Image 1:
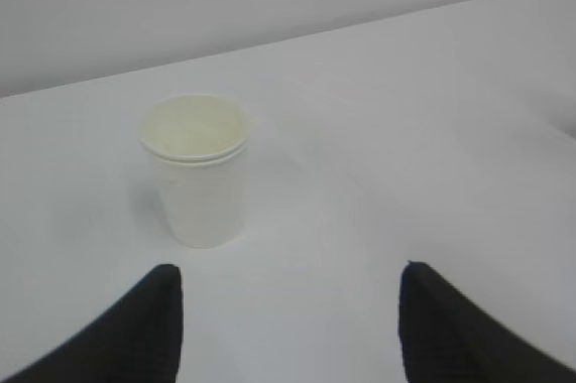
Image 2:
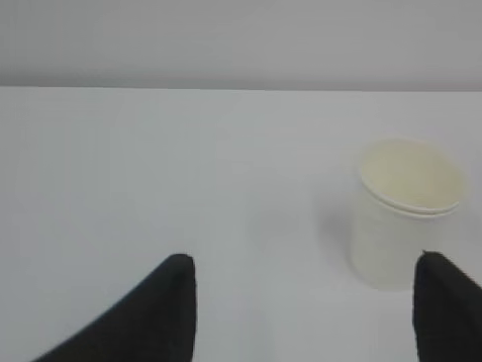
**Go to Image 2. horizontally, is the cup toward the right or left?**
Right.

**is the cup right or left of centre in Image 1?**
Left.

